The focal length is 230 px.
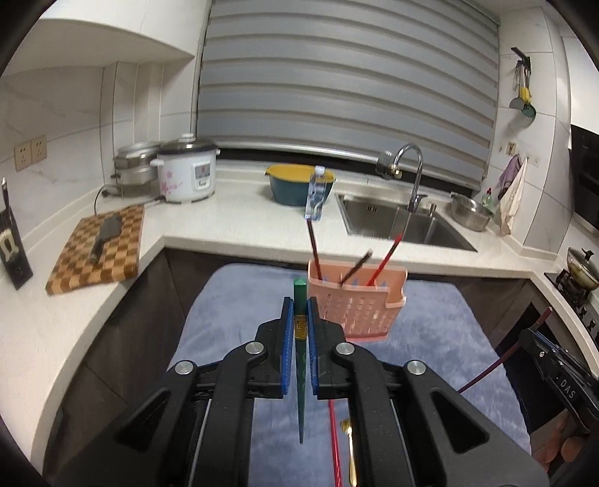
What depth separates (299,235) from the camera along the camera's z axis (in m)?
0.672

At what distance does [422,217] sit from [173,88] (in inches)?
55.82

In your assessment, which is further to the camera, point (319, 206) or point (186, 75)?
point (186, 75)

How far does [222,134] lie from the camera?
101.4cm

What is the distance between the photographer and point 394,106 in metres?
0.922

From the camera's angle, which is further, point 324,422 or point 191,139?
point 191,139

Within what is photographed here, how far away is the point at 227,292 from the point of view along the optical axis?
0.512 meters

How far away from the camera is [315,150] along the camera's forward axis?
3.442 feet

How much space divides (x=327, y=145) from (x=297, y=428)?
3.582 ft

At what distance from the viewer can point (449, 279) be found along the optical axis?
2.164 ft

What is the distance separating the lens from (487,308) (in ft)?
2.487

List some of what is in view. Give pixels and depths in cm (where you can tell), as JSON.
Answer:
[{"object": "green chopstick", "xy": [300, 300]}, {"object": "checkered cutting board", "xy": [97, 251]}, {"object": "yellow-and-teal bowl", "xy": [288, 187], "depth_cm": 80.3}, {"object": "red chopstick", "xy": [334, 442]}, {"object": "rice cooker", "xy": [187, 169], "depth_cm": 71.2}, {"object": "pink slotted basket", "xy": [359, 311], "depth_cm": 38.1}]

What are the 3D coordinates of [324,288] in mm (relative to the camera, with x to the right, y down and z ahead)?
(39, 72, 362)

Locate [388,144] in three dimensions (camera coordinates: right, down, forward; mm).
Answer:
(443, -494, 1024)

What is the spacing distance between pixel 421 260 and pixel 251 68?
1.087 meters

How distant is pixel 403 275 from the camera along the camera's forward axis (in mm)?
401

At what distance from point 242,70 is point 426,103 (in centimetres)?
93.4

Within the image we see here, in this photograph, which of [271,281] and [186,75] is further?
[186,75]
